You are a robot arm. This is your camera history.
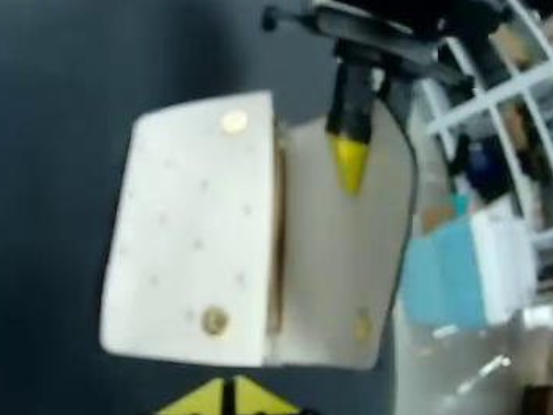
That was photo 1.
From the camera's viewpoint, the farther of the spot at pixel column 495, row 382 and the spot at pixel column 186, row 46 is the spot at pixel column 495, row 382.
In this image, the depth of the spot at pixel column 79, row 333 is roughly 221 mm.
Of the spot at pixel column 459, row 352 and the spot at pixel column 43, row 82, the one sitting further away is the spot at pixel column 459, row 352.
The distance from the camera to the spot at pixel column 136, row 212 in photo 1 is 252 mm.
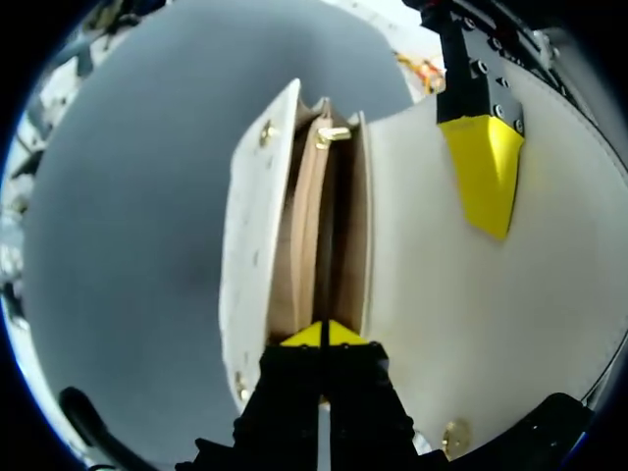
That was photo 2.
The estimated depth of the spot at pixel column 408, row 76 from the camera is 2054 mm.
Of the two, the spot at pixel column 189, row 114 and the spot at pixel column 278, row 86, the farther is the spot at pixel column 278, row 86.
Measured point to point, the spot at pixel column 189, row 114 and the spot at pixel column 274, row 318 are 233 mm apart.
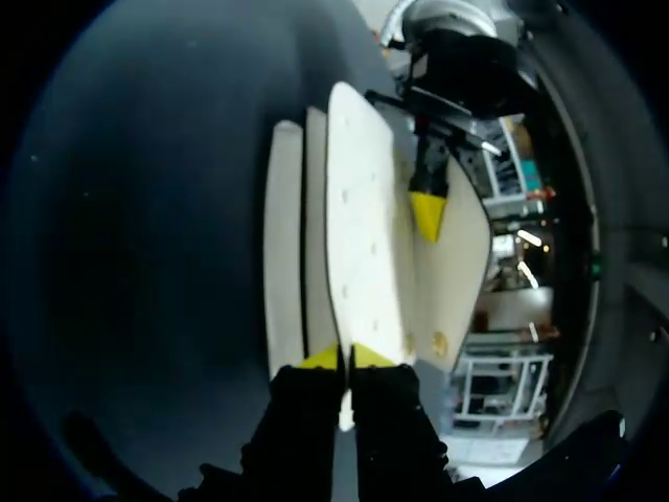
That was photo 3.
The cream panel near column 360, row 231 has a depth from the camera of 126 mm.
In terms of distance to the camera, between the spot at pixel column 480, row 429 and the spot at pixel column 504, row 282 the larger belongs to the spot at pixel column 504, row 282.
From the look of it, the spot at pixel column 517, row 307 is 3380 mm from the camera.
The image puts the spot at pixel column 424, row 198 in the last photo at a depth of 155 mm.
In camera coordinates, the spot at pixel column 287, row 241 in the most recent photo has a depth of 137 mm.
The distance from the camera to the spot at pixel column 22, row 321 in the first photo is 195 mm.
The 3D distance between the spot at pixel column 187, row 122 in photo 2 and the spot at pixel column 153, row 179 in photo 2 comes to 75 mm.
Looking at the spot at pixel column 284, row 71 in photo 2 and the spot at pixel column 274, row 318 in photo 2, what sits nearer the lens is the spot at pixel column 274, row 318 in photo 2.
